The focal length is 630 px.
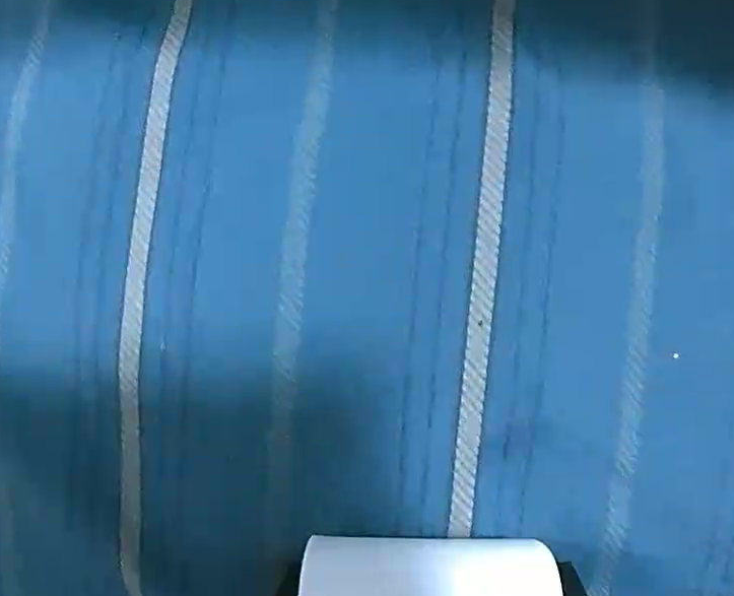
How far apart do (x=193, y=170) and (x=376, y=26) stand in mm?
46

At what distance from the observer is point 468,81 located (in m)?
0.117

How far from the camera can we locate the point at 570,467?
114 millimetres

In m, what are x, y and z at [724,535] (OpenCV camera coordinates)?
(0.078, 0.049, 0.113)

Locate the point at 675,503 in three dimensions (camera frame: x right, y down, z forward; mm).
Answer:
(64, 41, 113)

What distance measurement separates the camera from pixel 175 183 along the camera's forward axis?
0.119 metres

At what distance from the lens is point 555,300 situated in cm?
11.6

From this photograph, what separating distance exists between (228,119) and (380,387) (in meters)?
0.061

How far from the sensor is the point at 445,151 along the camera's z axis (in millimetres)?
117

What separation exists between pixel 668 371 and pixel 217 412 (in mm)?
90

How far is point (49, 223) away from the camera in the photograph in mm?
120

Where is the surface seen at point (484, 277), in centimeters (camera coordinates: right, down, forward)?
(2.2, -0.4, 11.6)

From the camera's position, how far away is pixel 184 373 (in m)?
0.118

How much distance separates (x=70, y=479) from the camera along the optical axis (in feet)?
0.393

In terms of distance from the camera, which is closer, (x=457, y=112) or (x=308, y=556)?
(x=308, y=556)

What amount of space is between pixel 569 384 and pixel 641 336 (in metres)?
0.018

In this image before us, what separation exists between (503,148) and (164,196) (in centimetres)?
6.6

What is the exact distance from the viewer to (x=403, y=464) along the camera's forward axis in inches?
4.56

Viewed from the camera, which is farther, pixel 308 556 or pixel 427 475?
pixel 427 475

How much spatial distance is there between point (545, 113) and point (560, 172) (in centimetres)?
1.2
